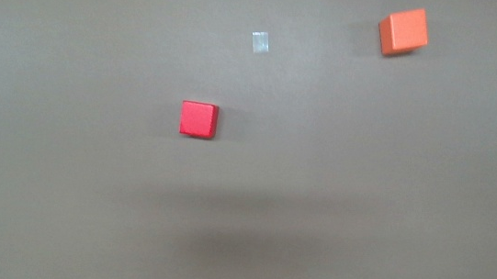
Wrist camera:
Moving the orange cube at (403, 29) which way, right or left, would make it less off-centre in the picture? Left.
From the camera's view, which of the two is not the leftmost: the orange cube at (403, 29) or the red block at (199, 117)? The orange cube.
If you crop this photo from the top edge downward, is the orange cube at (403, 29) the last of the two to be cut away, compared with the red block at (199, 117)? No.
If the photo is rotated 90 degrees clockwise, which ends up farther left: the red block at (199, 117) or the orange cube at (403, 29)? The red block.
